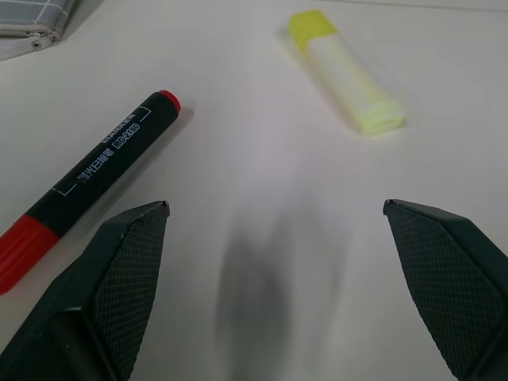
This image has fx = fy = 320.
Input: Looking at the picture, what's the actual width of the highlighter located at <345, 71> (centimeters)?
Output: 2.7 cm.
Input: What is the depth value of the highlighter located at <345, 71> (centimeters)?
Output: 19.1 cm.
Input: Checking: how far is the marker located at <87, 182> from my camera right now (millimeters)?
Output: 150 mm.
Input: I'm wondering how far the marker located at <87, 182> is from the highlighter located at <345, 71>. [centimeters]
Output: 15.9 cm.
